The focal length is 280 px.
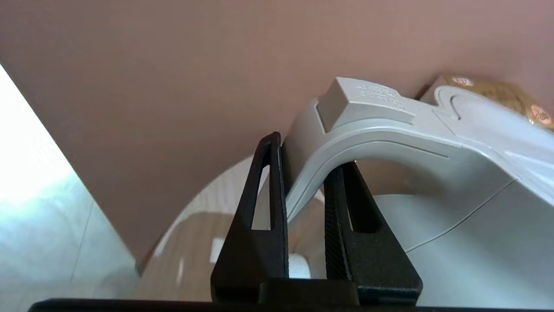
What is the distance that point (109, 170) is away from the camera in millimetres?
543

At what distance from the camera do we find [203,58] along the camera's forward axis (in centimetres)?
38.4

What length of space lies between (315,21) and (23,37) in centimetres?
35.4

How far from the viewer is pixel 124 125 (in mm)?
465

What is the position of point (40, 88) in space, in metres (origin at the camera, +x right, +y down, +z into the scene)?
(-0.332, -0.100, 0.394)

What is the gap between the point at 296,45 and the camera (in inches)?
15.11

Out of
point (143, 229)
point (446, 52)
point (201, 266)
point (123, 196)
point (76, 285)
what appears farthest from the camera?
point (76, 285)

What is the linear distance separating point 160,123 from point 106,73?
0.356ft

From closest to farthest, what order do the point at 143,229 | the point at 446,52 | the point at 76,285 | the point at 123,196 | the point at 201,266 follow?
the point at 201,266 → the point at 446,52 → the point at 123,196 → the point at 143,229 → the point at 76,285

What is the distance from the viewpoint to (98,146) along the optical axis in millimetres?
495

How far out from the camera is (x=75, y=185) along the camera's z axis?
3.921 ft

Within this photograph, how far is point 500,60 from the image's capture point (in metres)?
0.441

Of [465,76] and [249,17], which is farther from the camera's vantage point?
[465,76]

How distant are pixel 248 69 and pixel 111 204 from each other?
18.20 inches

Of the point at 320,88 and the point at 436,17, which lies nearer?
the point at 436,17

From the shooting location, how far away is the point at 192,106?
44.9 cm

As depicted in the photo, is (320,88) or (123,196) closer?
(320,88)

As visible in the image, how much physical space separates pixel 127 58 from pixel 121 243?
94.0 cm

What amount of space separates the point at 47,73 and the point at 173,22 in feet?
0.629

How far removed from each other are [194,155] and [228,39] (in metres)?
0.247

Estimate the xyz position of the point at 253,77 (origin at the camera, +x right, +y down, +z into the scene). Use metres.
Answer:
(-0.035, -0.122, 0.418)

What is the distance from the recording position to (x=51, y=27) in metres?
0.331

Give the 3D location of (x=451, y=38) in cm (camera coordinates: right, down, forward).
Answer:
(24.7, -17.2, 40.0)
